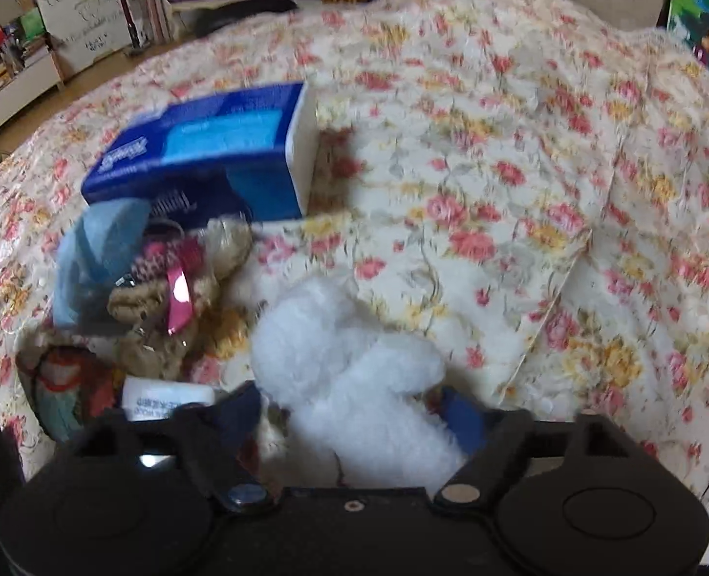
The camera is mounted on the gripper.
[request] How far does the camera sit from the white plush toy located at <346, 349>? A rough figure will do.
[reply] 0.12 m.
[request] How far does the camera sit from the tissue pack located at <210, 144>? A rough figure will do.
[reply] 0.18 m.
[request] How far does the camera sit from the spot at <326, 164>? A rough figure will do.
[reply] 0.24 m.
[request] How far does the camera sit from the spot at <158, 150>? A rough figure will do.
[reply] 0.19 m.
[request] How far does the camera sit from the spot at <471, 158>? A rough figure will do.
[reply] 0.24 m.
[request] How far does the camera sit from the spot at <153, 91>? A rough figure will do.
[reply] 0.35 m.
